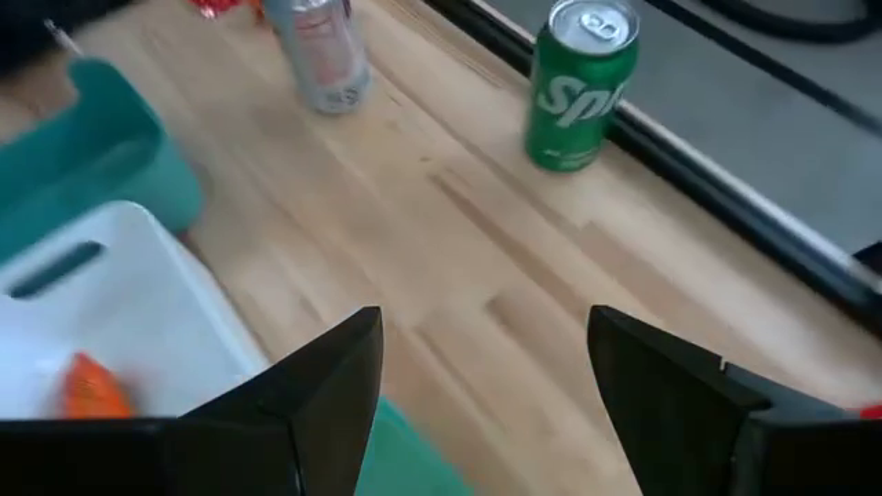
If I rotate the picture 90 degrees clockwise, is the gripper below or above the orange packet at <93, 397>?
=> Below.
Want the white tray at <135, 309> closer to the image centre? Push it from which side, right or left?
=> Left.
